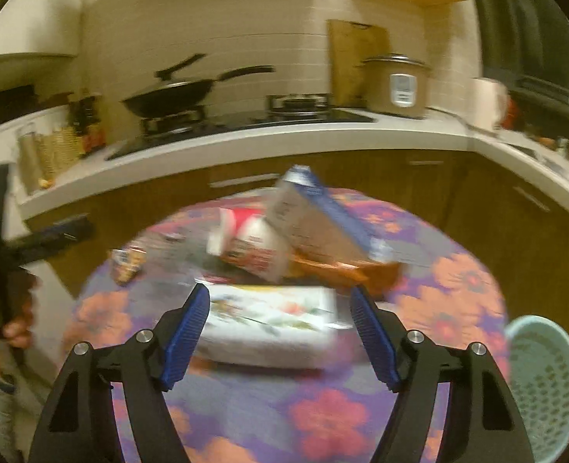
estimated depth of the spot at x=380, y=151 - 54.4 centimetres.
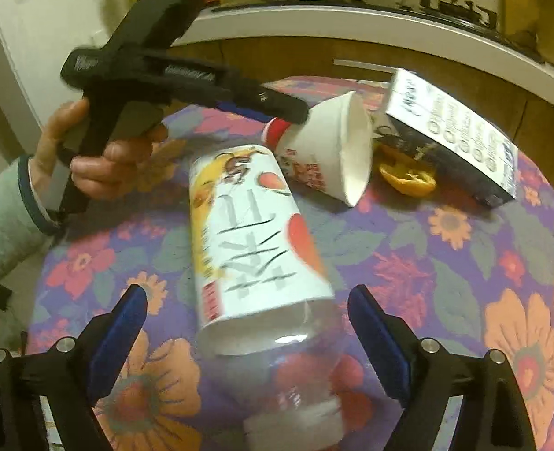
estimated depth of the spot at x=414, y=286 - 16.2 centimetres.
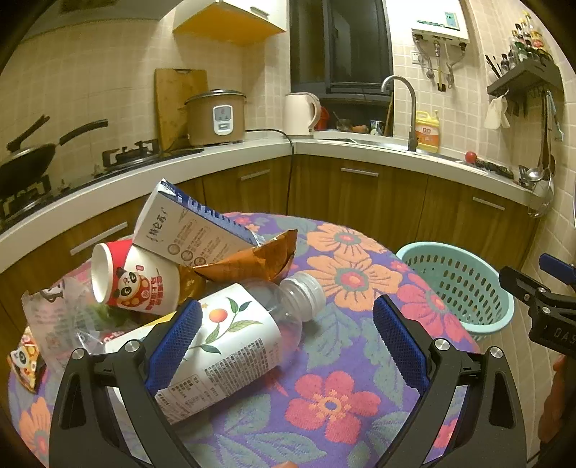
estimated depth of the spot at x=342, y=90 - 117.2 centimetres.
